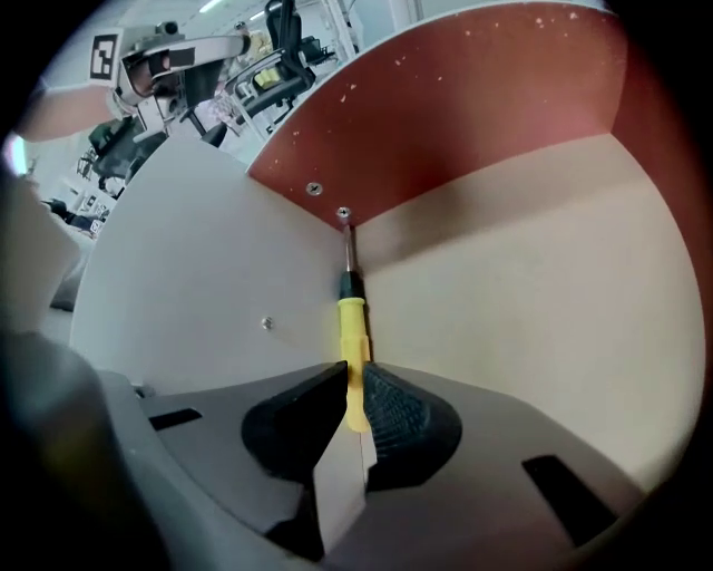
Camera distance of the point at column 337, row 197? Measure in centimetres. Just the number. 13.1
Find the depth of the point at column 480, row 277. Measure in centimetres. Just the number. 9.1
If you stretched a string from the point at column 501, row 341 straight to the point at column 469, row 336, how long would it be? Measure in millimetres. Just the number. 19
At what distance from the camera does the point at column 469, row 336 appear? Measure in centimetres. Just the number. 8.8
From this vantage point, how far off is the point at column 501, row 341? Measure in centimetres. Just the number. 7.6
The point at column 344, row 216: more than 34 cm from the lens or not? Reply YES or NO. NO
